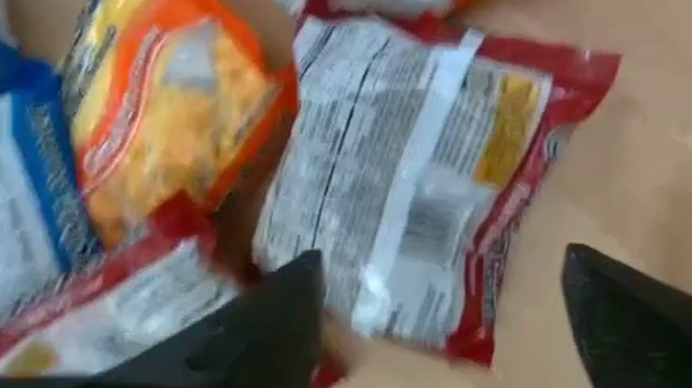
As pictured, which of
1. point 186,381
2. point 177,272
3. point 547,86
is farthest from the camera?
point 177,272

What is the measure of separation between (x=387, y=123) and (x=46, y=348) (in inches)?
6.94

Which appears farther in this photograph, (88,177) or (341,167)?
(88,177)

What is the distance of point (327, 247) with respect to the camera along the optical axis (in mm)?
199

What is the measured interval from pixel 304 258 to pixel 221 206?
0.160 metres

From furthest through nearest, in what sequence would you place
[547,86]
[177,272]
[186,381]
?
[177,272], [547,86], [186,381]

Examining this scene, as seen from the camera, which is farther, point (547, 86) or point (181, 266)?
point (181, 266)

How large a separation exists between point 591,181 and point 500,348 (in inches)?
3.37

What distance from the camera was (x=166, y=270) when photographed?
0.214 metres

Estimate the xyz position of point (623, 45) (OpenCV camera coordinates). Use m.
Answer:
(0.114, -0.061, 0.191)

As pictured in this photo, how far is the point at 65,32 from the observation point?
0.886 ft

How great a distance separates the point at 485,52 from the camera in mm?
187

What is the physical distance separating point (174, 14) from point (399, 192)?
0.116 m

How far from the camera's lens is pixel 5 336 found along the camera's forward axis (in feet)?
0.765

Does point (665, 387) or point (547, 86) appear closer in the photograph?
point (665, 387)

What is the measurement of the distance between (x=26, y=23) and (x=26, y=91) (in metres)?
0.059

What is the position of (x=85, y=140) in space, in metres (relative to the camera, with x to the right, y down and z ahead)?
(-0.113, -0.023, 0.228)

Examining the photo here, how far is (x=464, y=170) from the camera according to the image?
18.5cm

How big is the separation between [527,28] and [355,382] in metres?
0.182

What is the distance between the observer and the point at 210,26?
20.5cm

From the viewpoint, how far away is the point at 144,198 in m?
0.223

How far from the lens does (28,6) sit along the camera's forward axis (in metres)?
0.275

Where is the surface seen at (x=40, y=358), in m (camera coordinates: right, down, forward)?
(-0.130, 0.071, 0.227)
